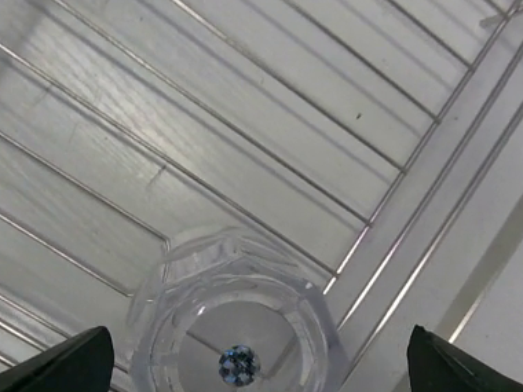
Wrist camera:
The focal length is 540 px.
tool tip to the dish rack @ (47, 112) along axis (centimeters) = 14.0
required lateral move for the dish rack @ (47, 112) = left
